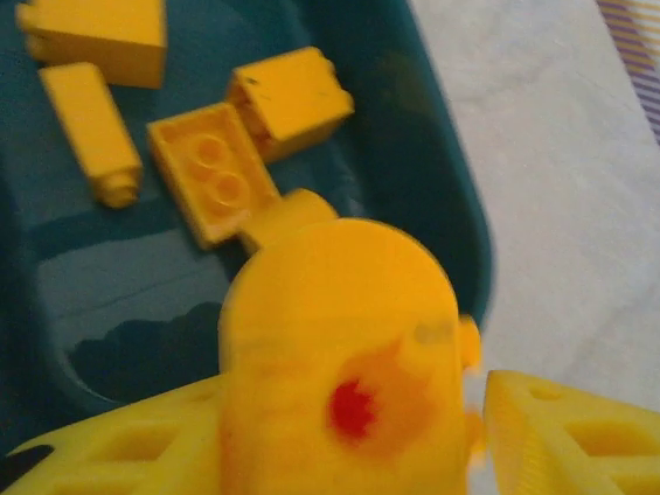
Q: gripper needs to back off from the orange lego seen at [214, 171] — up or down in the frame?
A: Down.
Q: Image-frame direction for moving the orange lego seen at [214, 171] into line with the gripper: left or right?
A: Right.
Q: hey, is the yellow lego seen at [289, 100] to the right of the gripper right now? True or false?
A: False.
